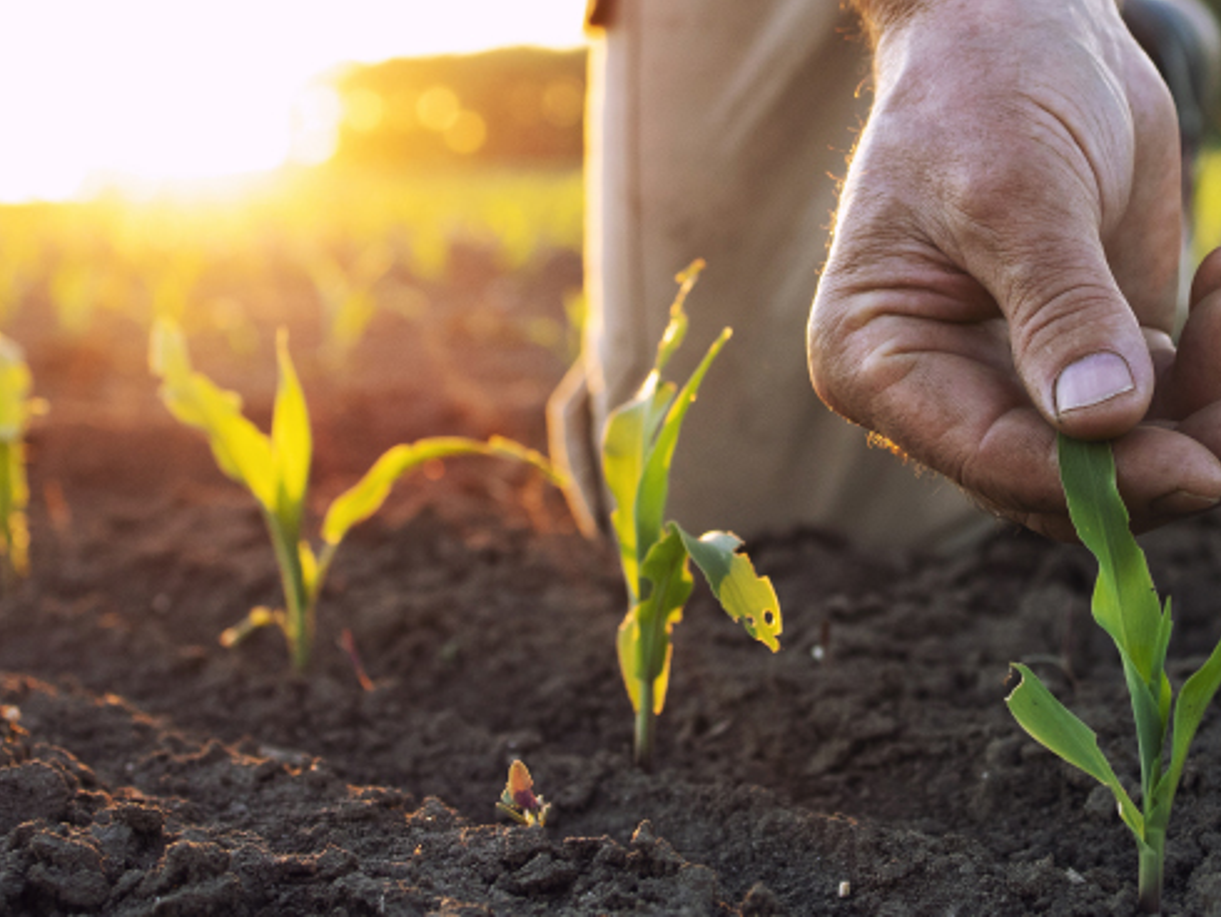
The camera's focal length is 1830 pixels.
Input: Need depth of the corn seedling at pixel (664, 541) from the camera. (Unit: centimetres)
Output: Estimated at 53.1cm.
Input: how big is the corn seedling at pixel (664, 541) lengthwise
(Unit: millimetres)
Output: I make the corn seedling at pixel (664, 541) about 147mm.
